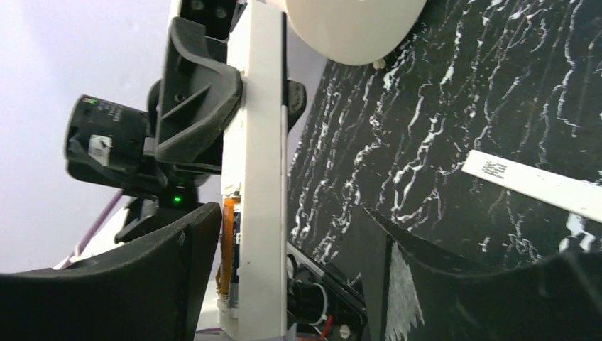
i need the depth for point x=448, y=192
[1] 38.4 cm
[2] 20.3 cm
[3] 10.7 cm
1
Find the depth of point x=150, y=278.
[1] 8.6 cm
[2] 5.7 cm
1
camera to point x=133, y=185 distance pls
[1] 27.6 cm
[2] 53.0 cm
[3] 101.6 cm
1
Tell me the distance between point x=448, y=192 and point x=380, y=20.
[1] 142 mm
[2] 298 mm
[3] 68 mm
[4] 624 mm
2
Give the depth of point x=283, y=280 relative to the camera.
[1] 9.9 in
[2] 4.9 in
2
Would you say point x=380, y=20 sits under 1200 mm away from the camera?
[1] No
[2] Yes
2
